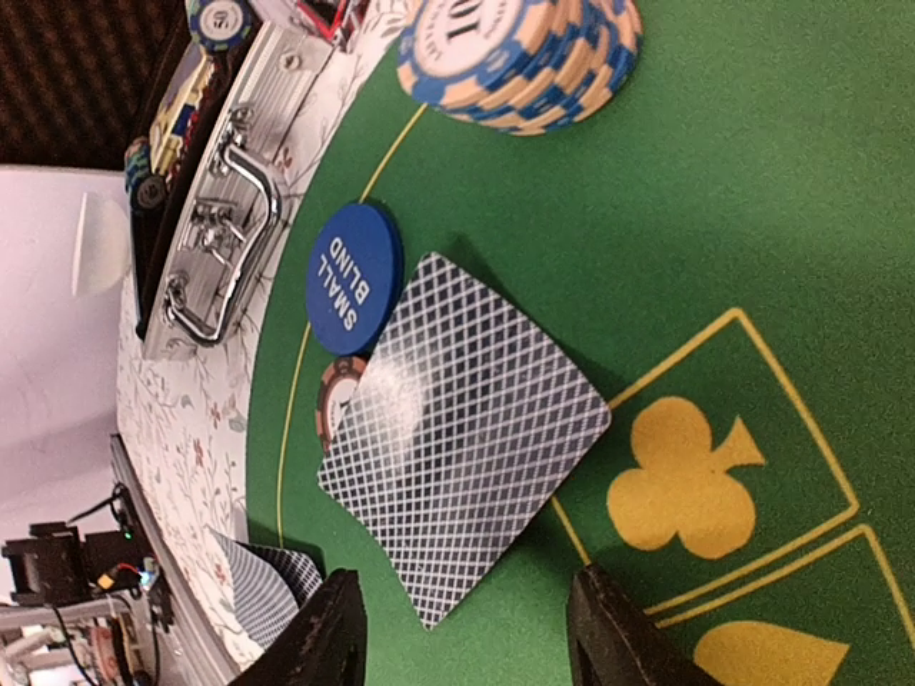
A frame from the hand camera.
Prompt: Q: in the end effector's frame, how should the end effector translate to align with the blue disc located at (353, 282)? I need it in cm.
Response: 3.3cm to the left and 4.1cm up, roughly.

Prompt: Give the depth of the blue disc located at (353, 282) relative to the camera. I need it in cm.
Response: I'd say 14.5cm.

